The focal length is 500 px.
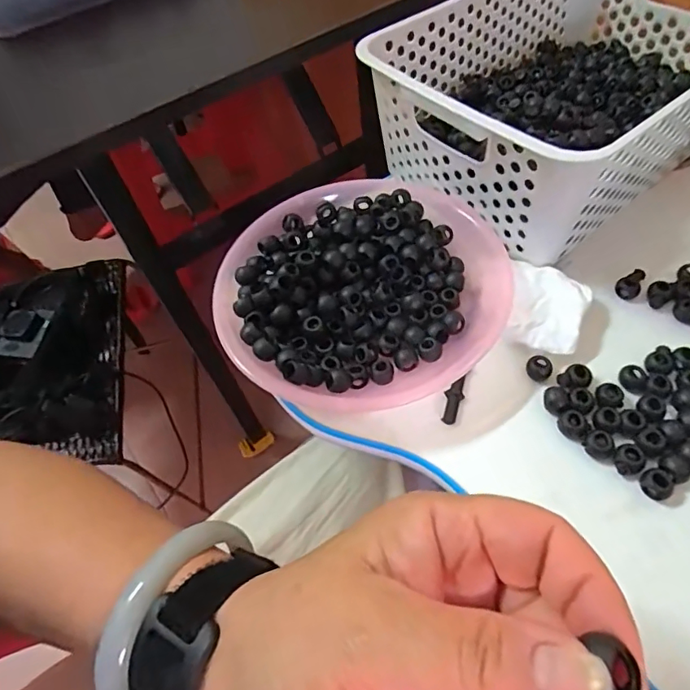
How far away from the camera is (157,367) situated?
1053 mm

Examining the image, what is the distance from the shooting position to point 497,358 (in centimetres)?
31.5

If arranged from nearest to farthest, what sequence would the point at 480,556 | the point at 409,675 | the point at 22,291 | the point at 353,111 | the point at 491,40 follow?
the point at 409,675, the point at 480,556, the point at 491,40, the point at 353,111, the point at 22,291

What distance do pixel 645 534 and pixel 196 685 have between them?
218 millimetres

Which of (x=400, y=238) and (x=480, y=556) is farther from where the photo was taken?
(x=400, y=238)

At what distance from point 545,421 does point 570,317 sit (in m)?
0.069

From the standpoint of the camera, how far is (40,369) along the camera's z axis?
2.297ft

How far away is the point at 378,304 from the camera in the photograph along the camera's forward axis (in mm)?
337

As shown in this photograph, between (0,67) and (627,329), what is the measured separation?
0.775m

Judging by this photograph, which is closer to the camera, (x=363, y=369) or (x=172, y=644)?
(x=172, y=644)

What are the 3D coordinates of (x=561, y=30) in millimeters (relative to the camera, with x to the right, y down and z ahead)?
(213, -310, 450)

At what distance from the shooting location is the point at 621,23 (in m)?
0.429

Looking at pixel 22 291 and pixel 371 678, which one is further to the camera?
pixel 22 291

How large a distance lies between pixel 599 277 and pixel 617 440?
12.8 cm

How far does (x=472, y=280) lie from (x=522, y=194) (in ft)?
0.222

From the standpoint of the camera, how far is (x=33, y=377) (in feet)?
2.264

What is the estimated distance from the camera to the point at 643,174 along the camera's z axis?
1.101ft

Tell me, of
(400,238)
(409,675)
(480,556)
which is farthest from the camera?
(400,238)

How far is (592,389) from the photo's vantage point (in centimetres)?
29.4

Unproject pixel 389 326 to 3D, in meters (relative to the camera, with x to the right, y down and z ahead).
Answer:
(0.030, -0.014, 0.326)

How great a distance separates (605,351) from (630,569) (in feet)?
0.411

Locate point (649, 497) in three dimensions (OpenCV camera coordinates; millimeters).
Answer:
(161, 79, 263)

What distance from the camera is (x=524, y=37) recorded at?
0.431 meters
